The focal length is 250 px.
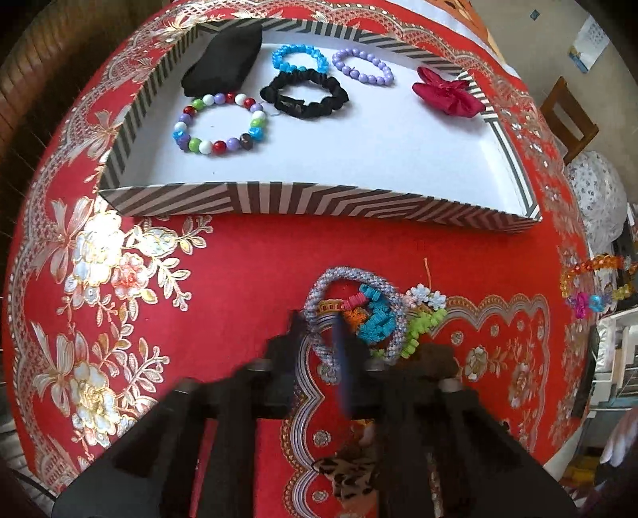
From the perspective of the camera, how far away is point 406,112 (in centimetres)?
18.9

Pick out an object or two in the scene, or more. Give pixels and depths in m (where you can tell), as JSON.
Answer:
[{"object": "multicoloured bead bracelet", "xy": [219, 124]}, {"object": "red bow", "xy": [447, 96], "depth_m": 0.180}, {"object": "purple bead bracelet", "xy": [363, 68]}, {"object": "grey woven bracelet", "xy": [355, 275]}, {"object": "leopard-print scrunchie", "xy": [351, 474]}, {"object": "blue bracelet", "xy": [299, 58]}]

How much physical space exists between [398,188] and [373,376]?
13.1cm

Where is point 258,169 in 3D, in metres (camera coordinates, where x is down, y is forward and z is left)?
(-0.058, 0.145, 0.036)

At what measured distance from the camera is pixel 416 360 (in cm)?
12.6

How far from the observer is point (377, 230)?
0.152 meters

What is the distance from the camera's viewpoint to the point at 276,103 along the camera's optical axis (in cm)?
15.2

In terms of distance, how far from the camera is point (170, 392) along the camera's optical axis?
0.065 meters

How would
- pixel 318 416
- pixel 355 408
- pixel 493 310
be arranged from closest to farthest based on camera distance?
1. pixel 355 408
2. pixel 318 416
3. pixel 493 310

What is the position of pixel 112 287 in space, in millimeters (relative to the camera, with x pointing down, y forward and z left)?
(16, 113, 125)

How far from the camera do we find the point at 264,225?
13.9 cm

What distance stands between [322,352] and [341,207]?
79 millimetres

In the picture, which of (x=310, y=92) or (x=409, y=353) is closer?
(x=409, y=353)

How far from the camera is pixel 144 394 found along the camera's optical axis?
10.2 centimetres

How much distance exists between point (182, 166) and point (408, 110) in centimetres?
20.1

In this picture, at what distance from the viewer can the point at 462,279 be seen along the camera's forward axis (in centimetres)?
15.6

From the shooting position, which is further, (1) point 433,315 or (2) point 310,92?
(2) point 310,92
